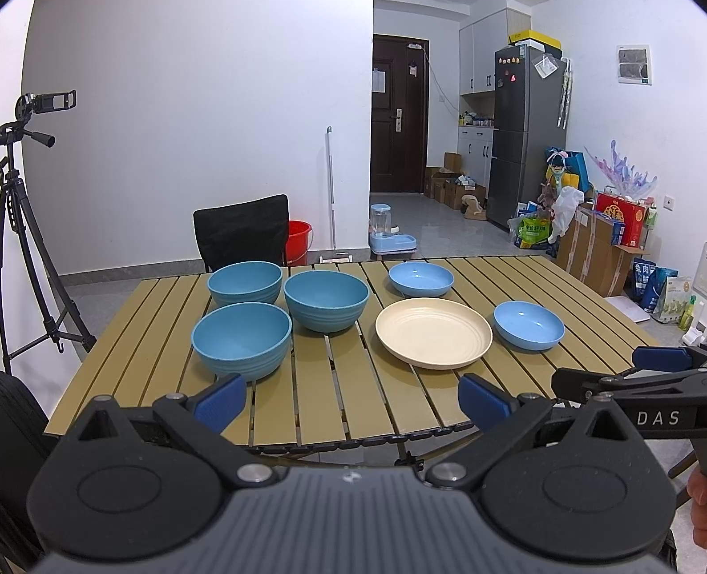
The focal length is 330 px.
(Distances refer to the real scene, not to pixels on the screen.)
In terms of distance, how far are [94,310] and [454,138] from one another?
171.69 inches

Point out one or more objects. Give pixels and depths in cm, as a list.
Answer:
- slatted wooden table (354, 398): 42.6 cm
- black chair (240, 230): 111.5 cm
- cream plate (434, 332): 55.1 cm

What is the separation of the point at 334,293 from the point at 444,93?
4195mm

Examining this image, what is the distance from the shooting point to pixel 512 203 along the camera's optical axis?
268.2cm

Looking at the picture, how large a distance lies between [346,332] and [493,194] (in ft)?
9.757

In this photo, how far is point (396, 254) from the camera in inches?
83.43

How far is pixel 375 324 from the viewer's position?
0.589 meters

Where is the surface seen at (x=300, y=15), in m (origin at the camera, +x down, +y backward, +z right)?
(-1.530, -1.387, -0.302)

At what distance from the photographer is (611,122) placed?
1.824m

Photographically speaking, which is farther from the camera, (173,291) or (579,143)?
(579,143)

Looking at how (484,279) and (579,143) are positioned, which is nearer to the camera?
(484,279)

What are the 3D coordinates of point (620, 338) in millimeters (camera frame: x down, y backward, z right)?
(104, -524, 558)

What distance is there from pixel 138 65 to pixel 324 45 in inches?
44.28

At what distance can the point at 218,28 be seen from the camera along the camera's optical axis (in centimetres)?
134.3

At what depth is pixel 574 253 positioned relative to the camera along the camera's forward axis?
188.9cm

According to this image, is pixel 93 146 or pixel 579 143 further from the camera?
pixel 579 143

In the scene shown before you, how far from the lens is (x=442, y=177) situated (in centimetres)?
387.8

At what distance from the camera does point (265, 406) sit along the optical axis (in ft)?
1.343
